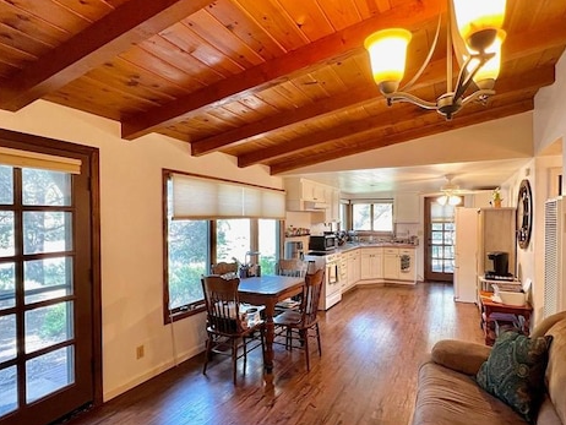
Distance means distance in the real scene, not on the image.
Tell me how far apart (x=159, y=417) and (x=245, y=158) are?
2923 mm

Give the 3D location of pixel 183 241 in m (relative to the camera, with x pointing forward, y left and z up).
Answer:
(3.71, 1.03, -0.32)

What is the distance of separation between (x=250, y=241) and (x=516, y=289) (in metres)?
3.40

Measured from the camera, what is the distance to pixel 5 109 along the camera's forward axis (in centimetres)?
229

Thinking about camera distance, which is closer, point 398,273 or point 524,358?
point 524,358

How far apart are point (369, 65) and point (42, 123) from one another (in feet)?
7.47

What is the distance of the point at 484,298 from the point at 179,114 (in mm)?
3628

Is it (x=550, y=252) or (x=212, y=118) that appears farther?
(x=212, y=118)

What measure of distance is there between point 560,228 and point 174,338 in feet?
11.1

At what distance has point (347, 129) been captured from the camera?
3.73m

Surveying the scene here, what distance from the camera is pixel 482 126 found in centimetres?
377

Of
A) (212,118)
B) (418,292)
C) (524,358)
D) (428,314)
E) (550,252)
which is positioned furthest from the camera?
(418,292)

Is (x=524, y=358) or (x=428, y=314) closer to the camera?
(x=524, y=358)

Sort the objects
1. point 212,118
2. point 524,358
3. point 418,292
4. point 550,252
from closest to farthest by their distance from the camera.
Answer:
point 524,358, point 550,252, point 212,118, point 418,292

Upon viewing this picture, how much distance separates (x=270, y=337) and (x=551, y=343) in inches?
88.3

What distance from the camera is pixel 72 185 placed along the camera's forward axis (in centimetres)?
265

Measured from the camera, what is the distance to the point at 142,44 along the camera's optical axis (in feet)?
6.46

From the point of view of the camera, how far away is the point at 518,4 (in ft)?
6.31

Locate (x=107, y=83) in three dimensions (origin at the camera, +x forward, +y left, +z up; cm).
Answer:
(235, 111, 82)

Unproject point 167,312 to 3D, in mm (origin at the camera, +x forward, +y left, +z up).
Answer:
(3364, 1085, -968)

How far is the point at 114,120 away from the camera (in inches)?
117

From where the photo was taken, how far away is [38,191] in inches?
97.4

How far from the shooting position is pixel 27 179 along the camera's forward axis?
242 cm
